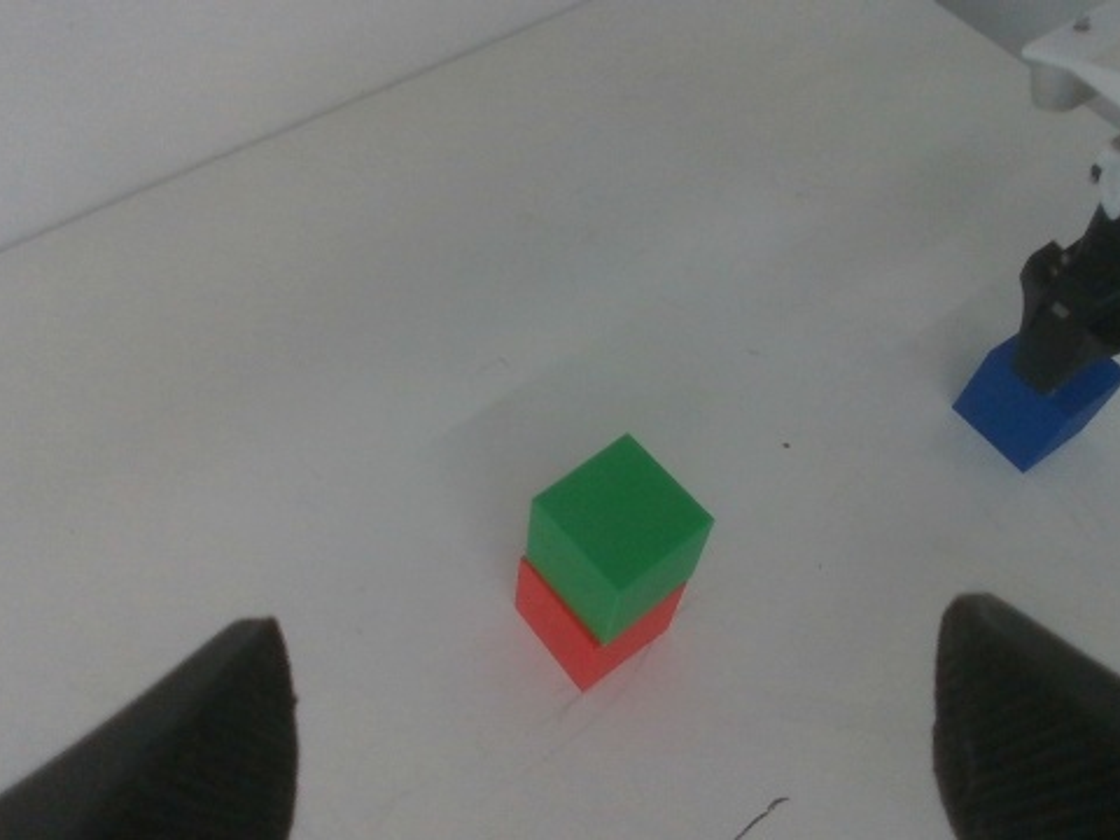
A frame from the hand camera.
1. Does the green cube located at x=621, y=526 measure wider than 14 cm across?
no
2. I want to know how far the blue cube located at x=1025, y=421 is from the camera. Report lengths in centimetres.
53.7 cm
